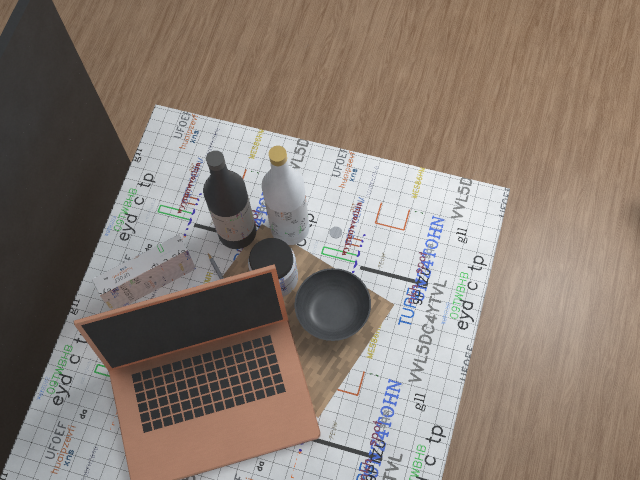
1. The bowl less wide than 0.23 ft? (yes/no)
no
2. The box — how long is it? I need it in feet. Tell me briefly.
Somewhere around 0.6 ft.
